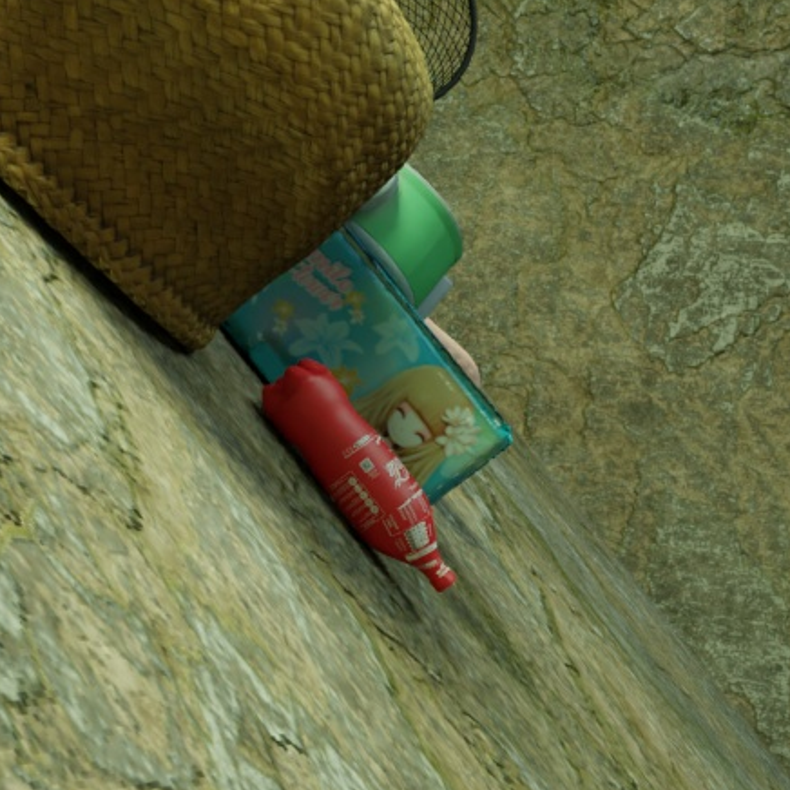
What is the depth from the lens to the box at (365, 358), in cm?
97.6
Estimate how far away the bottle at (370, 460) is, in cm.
88.5
